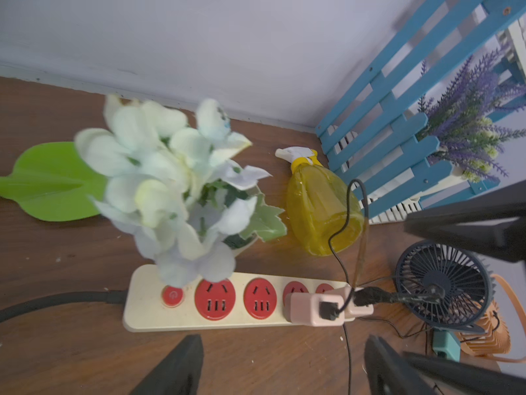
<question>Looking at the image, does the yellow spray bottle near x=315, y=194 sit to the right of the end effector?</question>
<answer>yes</answer>
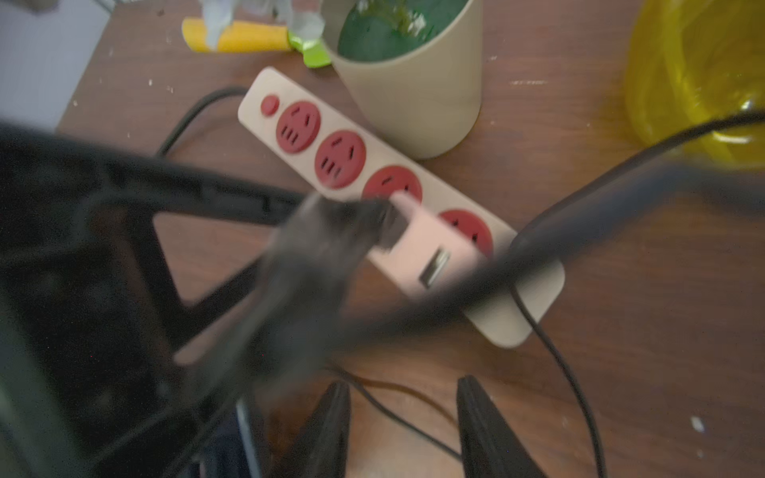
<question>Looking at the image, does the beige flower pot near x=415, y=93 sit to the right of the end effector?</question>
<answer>yes</answer>
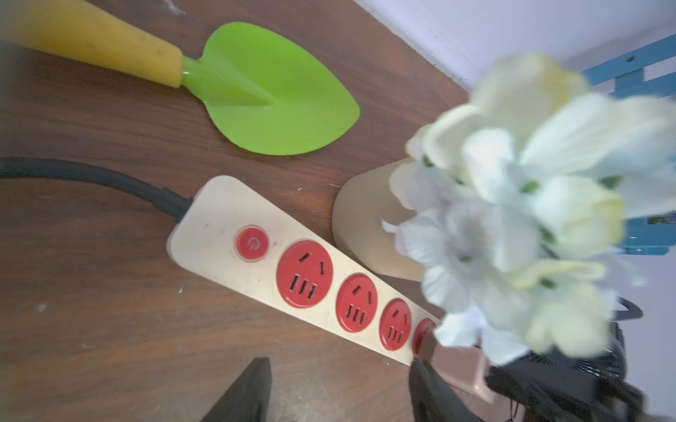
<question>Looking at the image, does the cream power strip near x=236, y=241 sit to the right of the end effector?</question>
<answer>no</answer>
